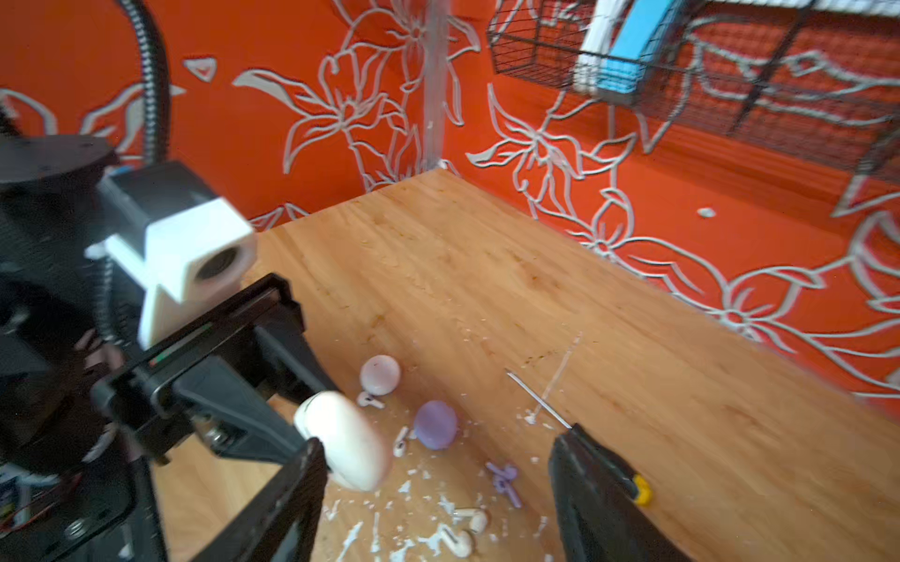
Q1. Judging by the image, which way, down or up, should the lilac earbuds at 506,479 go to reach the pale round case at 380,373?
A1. up

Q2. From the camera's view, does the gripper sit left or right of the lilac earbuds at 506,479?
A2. left

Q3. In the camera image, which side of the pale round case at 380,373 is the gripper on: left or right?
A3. right

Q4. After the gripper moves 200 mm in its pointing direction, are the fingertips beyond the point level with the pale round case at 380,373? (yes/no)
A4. no

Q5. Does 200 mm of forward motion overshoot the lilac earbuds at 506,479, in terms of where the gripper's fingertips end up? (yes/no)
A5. yes

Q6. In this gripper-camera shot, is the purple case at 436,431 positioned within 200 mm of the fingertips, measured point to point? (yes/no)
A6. no

